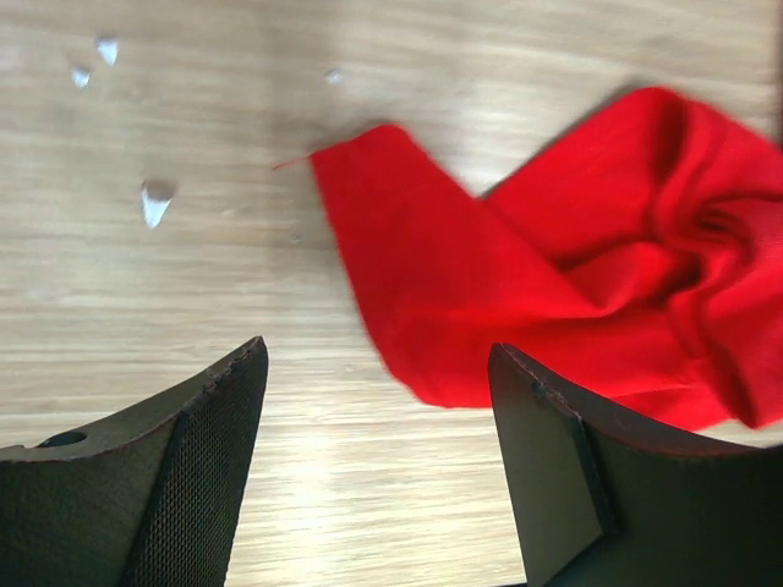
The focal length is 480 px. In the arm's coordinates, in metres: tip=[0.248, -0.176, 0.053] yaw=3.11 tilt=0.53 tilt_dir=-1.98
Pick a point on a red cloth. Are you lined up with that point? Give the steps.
Red cloth: at (624, 259)
Going straight down, the gripper lands at: (366, 319)
Error right in the image ≈ 0.105 m
Error up in the image ≈ 0.015 m
Image right, in the arm's axes = (cos(yaw), sin(yaw)) = (cos(3.11), sin(3.11)) = (-1.000, 0.032)
Image up, in the arm's axes = (-sin(yaw), cos(yaw)) = (-0.032, -1.000)
Move = error right × image right + error up × image up = 0.105 × (-1.000, 0.032) + 0.015 × (-0.032, -1.000) = (-0.105, -0.012) m
Goal = tip + move = (0.248, -0.176) + (-0.105, -0.012) = (0.143, -0.188) m
Distance to move = √((-0.105)² + (-0.012)²) = 0.106 m
Lined up (within 0.02 m)? 0.106 ≥ 0.02, so no
